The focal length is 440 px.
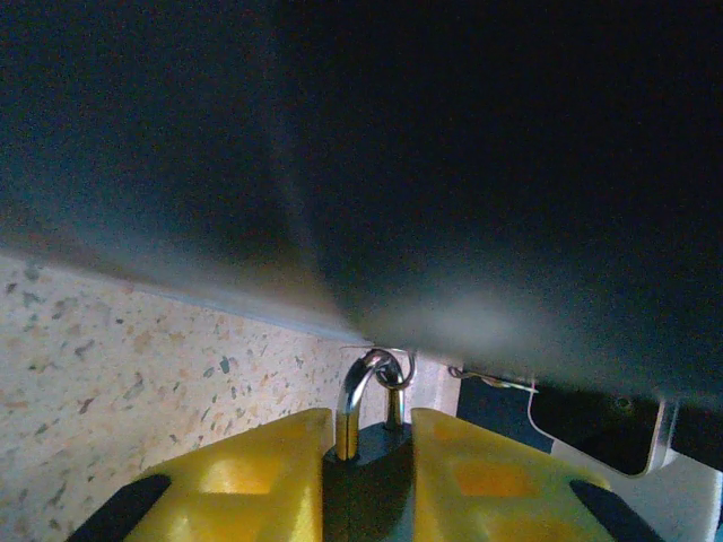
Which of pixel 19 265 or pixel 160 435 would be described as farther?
pixel 160 435

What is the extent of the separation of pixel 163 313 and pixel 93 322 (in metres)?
0.015

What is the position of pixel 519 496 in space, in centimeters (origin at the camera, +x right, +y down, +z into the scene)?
(2.2, 3.2, 6.2)

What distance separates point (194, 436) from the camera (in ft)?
0.331

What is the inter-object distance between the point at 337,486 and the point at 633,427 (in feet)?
0.346

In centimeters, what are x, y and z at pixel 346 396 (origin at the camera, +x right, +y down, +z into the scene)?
(-0.3, 2.3, 8.0)

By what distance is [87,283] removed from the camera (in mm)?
71

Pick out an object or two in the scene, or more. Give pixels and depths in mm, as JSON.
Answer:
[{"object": "padlock", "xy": [367, 487], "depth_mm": 76}, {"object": "silvery shackle", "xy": [353, 395], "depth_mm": 80}]

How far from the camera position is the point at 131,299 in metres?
0.079

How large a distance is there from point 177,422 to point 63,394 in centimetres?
3.0

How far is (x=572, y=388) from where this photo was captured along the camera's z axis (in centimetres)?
15.0

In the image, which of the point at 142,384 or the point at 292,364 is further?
the point at 292,364

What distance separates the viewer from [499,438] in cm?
7.6

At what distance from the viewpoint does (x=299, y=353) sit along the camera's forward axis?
0.478 ft

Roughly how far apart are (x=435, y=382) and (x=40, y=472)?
0.380 m

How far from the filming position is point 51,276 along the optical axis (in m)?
0.066

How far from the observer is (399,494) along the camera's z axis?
0.082 m

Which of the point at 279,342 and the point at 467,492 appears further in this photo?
the point at 279,342
